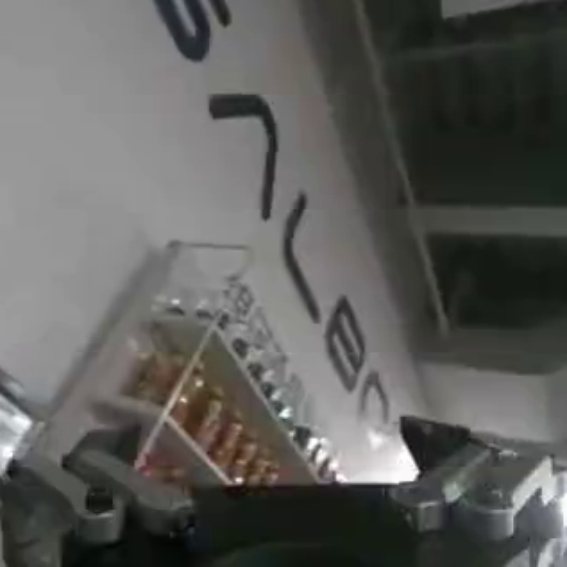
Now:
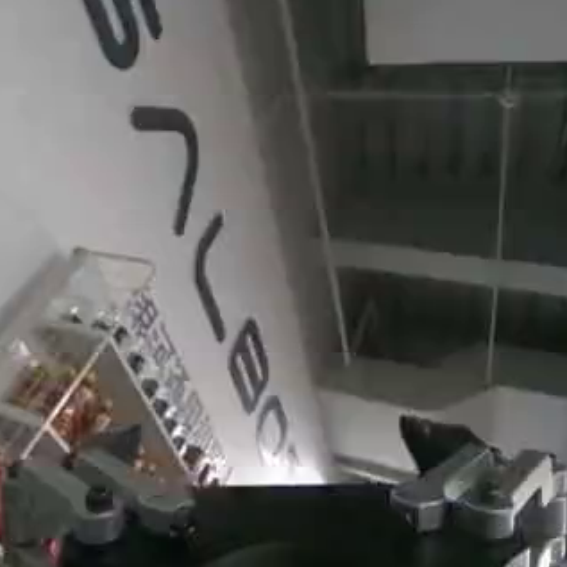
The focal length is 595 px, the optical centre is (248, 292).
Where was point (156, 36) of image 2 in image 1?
[225, 23]
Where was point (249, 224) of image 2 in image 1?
[333, 200]
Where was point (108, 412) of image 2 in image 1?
[218, 398]
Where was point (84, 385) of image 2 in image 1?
[195, 373]
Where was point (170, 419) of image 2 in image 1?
[277, 401]
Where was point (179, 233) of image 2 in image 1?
[266, 217]
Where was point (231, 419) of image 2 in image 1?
[333, 398]
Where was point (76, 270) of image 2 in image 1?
[174, 263]
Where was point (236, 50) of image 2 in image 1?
[305, 25]
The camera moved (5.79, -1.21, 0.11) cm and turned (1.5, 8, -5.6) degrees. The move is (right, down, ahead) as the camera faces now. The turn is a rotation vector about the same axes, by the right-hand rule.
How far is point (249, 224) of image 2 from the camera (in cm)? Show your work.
Match in image 1: (333, 200)
Lens distortion: small
Corrected for the turn = (333, 200) rotated by (-1.5, -8, 5.6) degrees = (257, 221)
Parallax in x = 257 - 249 = 8 px, too small to triangulate
Depth by eye ≈ 390.4 cm
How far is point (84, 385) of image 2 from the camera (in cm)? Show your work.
Match in image 1: (195, 373)
Lens distortion: small
Corrected for the turn = (195, 373) rotated by (-1.5, -8, 5.6) degrees = (101, 381)
Parallax in x = 101 - 84 = 17 px
Pixels from centre = 101 - 248 = -147 px
Depth = (focal length * move right - pixels from centre * move ahead) / parallax = (595 * 5.79 - (-147) * 0.11) / 17 = (3445.05 - (-16.17)) / 17 = 3461.22 / 17 = 203.6 cm
